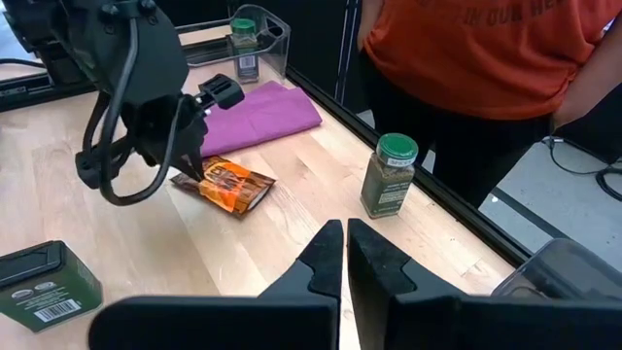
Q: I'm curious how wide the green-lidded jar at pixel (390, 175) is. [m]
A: 0.052
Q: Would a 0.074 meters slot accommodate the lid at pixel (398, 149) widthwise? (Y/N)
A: Y
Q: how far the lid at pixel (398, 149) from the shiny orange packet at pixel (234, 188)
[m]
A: 0.208
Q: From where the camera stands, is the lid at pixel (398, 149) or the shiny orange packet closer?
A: lid
